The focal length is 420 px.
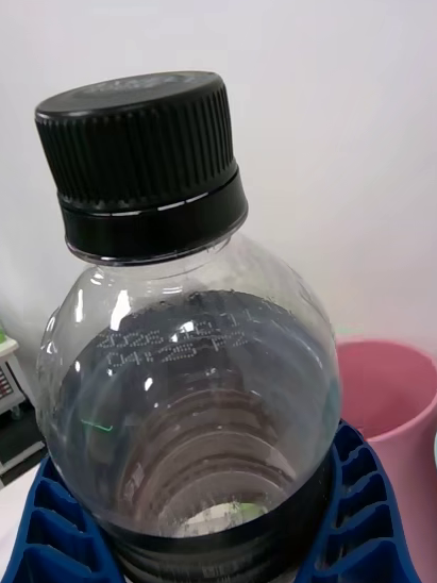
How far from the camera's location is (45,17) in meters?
0.665

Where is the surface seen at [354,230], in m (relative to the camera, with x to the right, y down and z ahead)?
(0.136, -0.061, 0.423)

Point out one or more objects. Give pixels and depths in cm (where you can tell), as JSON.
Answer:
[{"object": "pink bin", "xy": [392, 395], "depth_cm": 43.5}, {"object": "bottle", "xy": [189, 406]}]

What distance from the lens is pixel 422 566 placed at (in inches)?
13.44

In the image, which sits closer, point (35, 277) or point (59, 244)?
point (59, 244)

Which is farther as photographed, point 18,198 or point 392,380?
point 18,198

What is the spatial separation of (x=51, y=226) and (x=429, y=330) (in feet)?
3.106

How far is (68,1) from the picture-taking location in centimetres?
60.2

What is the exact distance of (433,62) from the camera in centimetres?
31.1

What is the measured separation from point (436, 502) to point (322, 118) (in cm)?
34.2

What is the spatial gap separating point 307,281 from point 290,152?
15.0 centimetres

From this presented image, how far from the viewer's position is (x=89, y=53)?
0.617m

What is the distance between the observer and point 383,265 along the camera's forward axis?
0.417 metres

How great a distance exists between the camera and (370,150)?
0.375m

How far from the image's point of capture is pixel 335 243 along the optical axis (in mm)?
446

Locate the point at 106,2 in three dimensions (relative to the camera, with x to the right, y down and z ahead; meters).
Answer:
(-0.147, -0.381, 0.540)

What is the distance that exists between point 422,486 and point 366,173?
0.874 feet

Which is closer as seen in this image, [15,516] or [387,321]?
[387,321]
